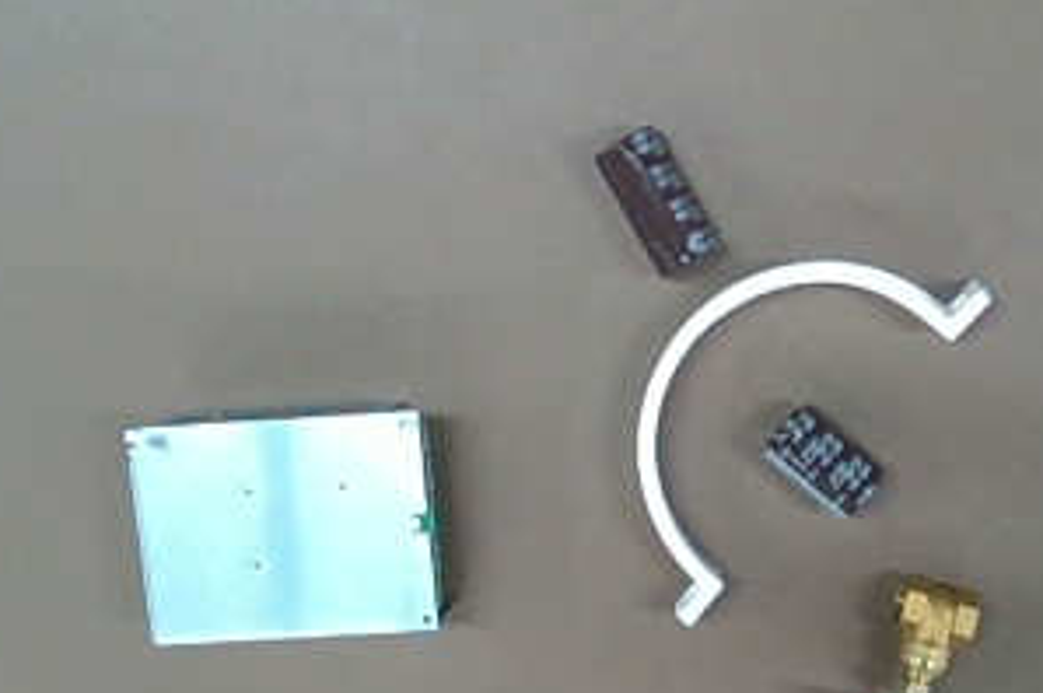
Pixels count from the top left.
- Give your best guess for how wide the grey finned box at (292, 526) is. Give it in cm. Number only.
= 13.1
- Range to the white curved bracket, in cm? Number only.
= 58.8
